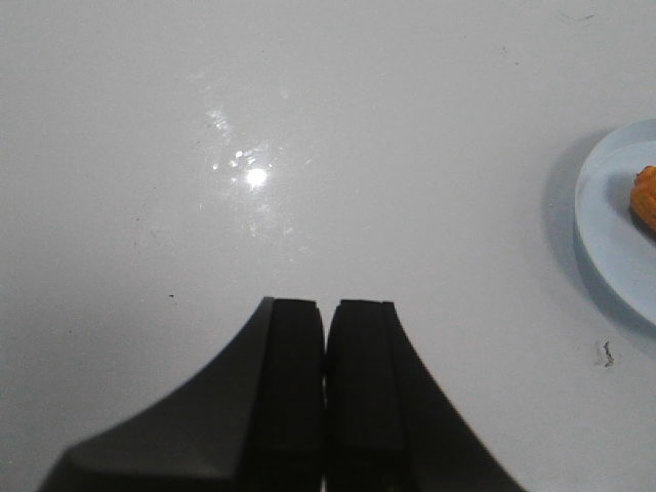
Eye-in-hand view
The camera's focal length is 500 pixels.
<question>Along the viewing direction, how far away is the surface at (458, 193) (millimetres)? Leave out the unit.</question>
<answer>407</answer>
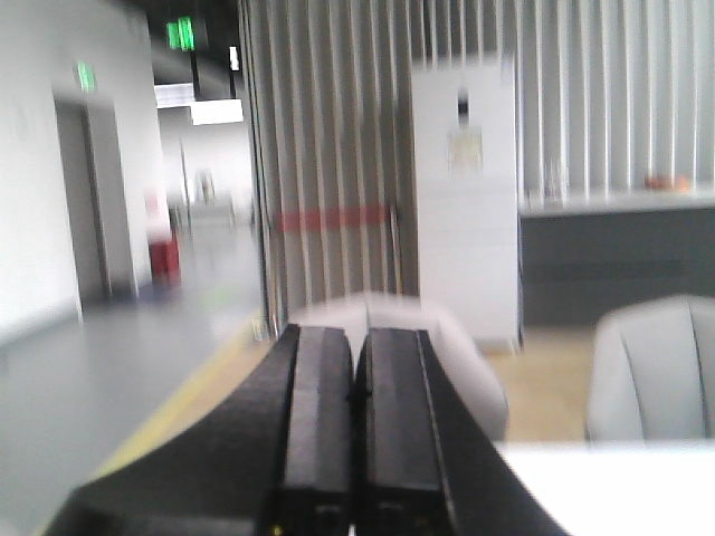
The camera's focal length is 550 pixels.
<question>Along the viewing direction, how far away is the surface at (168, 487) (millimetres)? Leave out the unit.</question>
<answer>66</answer>
